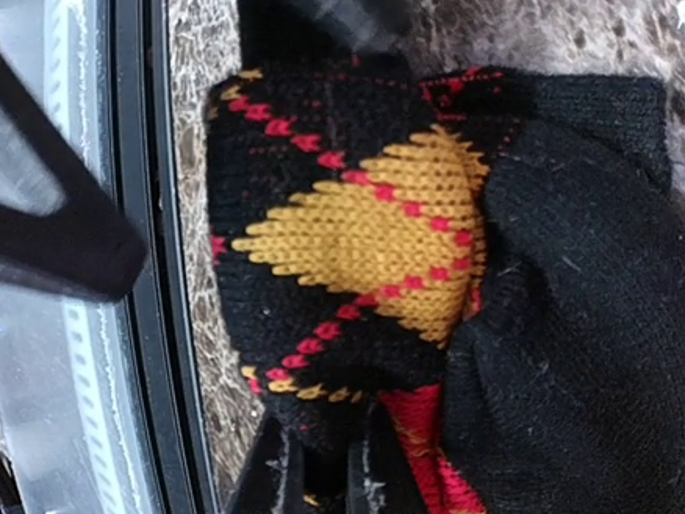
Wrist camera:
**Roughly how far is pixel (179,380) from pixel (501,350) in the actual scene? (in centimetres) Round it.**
13 cm or so.

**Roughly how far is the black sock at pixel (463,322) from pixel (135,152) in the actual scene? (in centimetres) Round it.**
14 cm or so.

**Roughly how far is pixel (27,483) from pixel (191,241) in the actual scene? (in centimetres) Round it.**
47 cm or so.

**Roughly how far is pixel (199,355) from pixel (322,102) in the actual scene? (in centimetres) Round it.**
11 cm or so.

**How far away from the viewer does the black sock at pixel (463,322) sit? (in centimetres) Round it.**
That's 7 cm.

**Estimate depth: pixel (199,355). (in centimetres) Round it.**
Roughly 16 cm.

